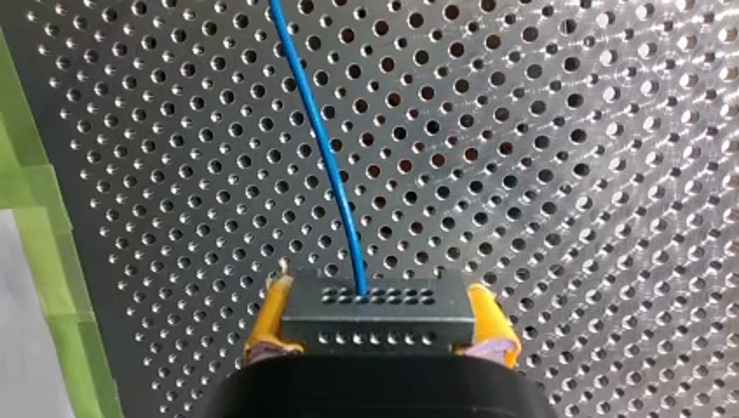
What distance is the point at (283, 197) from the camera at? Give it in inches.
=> 13 inches.
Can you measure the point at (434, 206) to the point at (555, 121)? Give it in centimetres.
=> 9 centimetres.
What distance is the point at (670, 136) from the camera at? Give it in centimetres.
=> 30 centimetres.
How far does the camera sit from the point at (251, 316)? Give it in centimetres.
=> 36 centimetres.
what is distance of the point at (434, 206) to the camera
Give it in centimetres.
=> 33 centimetres.
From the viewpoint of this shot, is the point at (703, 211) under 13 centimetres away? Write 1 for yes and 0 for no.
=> 0
